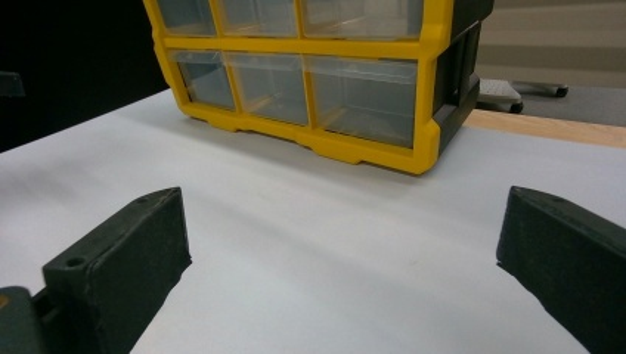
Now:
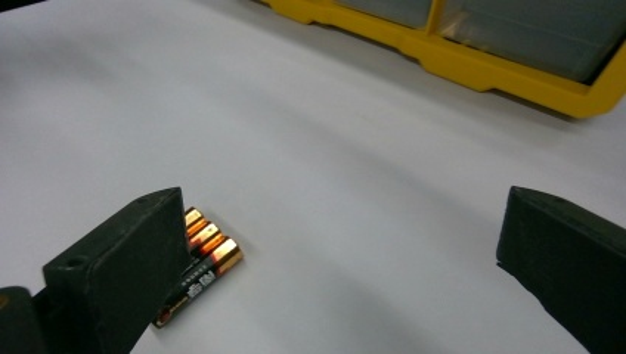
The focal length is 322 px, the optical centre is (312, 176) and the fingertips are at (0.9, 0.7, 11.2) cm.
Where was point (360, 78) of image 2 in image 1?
[267, 167]
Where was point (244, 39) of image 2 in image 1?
[184, 149]
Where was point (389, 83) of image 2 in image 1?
[287, 168]
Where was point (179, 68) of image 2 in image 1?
[129, 179]
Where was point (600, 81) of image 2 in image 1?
[415, 145]
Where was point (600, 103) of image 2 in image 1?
[423, 161]
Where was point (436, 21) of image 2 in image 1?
[314, 119]
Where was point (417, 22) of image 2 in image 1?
[304, 121]
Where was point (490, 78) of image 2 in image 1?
[357, 154]
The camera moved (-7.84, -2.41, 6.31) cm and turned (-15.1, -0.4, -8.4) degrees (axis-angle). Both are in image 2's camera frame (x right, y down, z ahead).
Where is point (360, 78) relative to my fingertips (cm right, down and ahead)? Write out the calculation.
Same point in image 1: (267, 167)
Lens distortion: small
Corrected for the turn = (267, 167) rotated by (15.1, 0.4, 8.4) degrees = (276, 73)
Disparity in x = 276 − 360 = -84 px
Pixels from centre = 276 − 312 = -36 px
Depth = (focal length × move right − pixels from centre × move ahead) ÷ disparity = (322 × (-7.84) − (-36) × 6.31) ÷ (-84) = (-2524.48 − (-227.16)) ÷ (-84) = -2297.32 ÷ (-84) = 27.3 cm
Right of the camera = (x − centre x) × depth ÷ focal length = (360 − 312) × 27.3 ÷ 322 = 4.1 cm
Down from the camera = (y − centre y) × depth ÷ focal length = (78 − 176) × 27.3 ÷ 322 = -8.3 cm
Offset = (right, down, depth) − fingertips = (4.1, -8.3, 27.3) − (0.9, 0.7, 11.2) = (3.2, -9.0, 16.1) cm
Would the fingertips close on that exact spot? no
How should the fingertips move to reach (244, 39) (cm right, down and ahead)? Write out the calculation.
Same point in image 1: (184, 149)
Lens distortion: small
Corrected for the turn = (184, 149) rotated by (15.1, 0.4, 8.4) degrees = (190, 40)
Disparity in x = 190 − 244 = -54 px
Pixels from centre = 190 − 312 = -122 px
Depth = (focal length × move right − pixels from centre × move ahead) ÷ disparity = (322 × (-7.84) − (-122) × 6.31) ÷ (-54) = (-2524.48 − (-769.82)) ÷ (-54) = -1754.66 ÷ (-54) = 32.5 cm
Right of the camera ≈ -6.9 cm
Down from the camera ≈ -14.0 cm
Offset = (right, down, depth) − fingertips = (-6.9, -14.0, 32.5) − (0.9, 0.7, 11.2) = (-7.8, -14.7, 21.3) cm
Would the fingertips close on that exact spot? no
